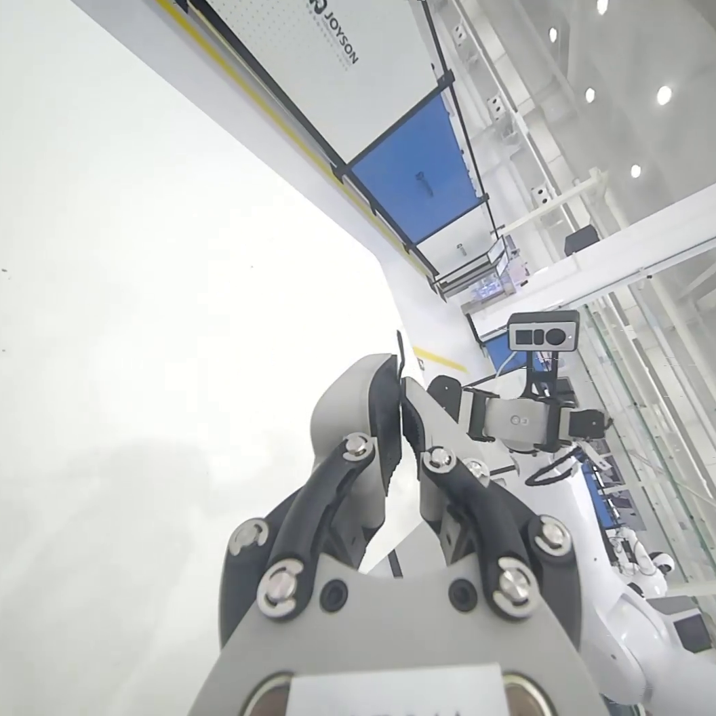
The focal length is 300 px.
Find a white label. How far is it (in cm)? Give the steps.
Pixel: (449, 689)
Edges: (290, 690), (503, 690)
Span in pixels = 503 - 290 = 213 px
Actual span ~ 3.3 cm
Depth = focal length * actual span / span in pixels = 300 * 3.3 / 213 = 4.6 cm
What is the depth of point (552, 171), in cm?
375.9
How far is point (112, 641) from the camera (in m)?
0.15
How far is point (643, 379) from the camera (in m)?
3.93
